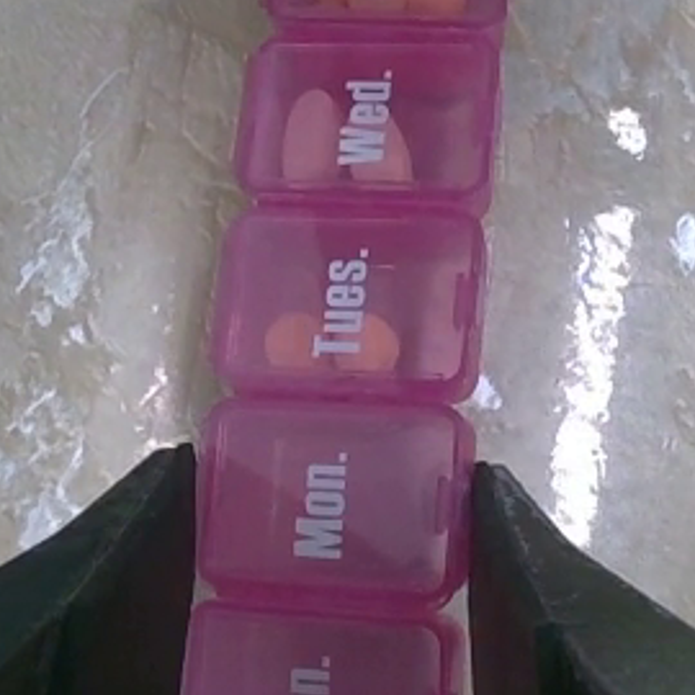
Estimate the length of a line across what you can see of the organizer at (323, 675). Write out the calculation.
Real span ≈ 3.9 cm
Edges: (223, 248), (485, 267)
Span in pixels = √((485 − 223)² + (267 − 248)²) = 263 px
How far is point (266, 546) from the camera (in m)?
0.140
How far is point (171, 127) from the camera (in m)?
0.180
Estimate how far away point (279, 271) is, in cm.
14.9
